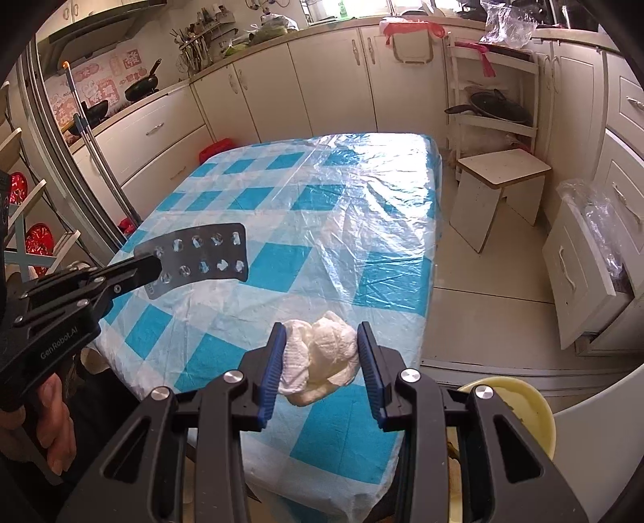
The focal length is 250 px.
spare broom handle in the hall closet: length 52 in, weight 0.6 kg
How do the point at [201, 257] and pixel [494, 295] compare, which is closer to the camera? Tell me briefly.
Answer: Pretty sure it's the point at [201, 257].
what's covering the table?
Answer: A blue and white checked plastic-looking tablecloth
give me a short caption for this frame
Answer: Gripper holding a crumpled white cloth in a kitchen
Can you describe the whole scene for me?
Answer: A black gripper holds a crumpled white cloth or tissue over a table with a blue and white checked cover. Another gripper on the left holds a dark slotted spatula. Behind the table are white kitchen cabinets, a small stool and a shelf with a pan on it.
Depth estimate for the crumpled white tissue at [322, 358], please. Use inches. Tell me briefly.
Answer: The crumpled white tissue at [322, 358] sits about 4 in away.
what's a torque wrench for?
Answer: It tightens a bolt or nut to a set torque so it isn't left loose or overtightened.
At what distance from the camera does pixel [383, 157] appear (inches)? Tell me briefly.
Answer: It's roughly 13 in from the lens.
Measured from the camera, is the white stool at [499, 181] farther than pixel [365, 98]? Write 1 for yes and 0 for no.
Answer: 0
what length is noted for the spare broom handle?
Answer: The spare broom handle is noted as 52 in long.
